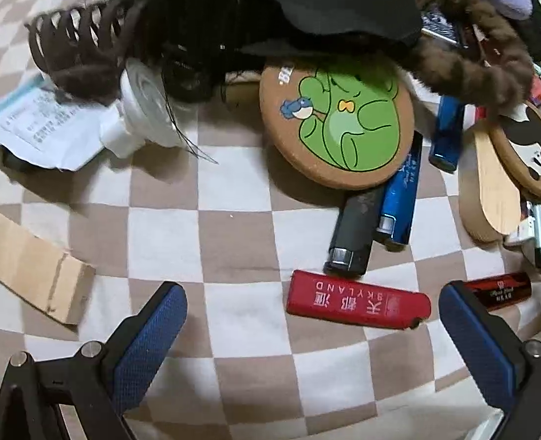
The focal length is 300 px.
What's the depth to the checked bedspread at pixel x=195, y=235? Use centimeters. 15.5cm
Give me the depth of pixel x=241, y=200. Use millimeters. 163mm
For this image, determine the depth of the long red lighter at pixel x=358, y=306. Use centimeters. 14.5cm
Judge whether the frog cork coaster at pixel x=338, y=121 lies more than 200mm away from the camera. no
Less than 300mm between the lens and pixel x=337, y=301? yes
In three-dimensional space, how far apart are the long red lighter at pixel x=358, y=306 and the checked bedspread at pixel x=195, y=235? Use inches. 3.6in
